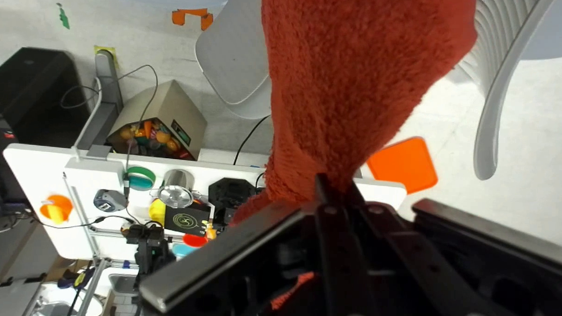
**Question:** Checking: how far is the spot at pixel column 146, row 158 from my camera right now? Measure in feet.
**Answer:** 3.2 feet

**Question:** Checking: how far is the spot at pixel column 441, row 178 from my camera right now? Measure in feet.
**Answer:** 6.0 feet

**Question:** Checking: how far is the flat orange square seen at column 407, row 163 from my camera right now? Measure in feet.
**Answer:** 5.7 feet

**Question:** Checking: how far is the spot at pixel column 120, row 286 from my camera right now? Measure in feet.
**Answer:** 5.1 feet

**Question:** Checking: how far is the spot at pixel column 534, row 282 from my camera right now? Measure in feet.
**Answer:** 0.3 feet

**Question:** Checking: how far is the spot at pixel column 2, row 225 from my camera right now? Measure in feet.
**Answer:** 5.0 feet

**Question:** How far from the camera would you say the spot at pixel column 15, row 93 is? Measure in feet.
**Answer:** 3.8 feet

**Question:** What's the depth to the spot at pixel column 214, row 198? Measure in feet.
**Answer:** 3.2 feet

